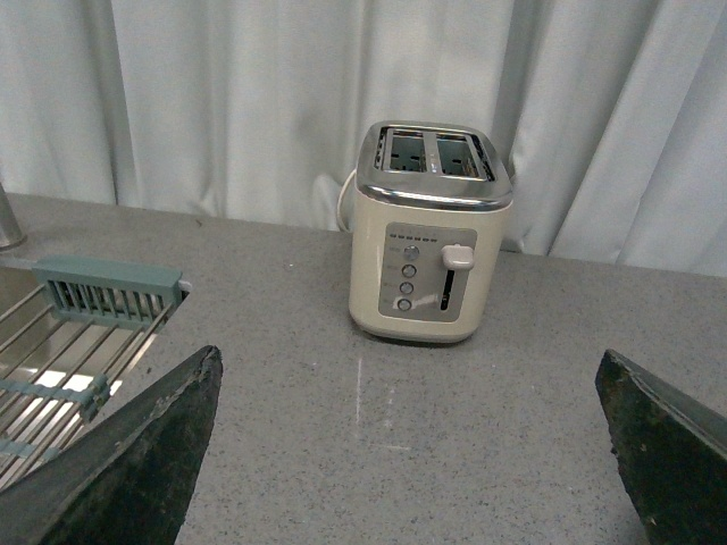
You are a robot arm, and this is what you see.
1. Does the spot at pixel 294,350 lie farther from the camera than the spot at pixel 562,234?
Nope.
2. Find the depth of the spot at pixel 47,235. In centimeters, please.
65.1 cm.
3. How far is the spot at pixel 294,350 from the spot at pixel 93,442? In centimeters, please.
41.7 cm.
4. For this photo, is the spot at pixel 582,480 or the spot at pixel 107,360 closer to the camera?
The spot at pixel 582,480.
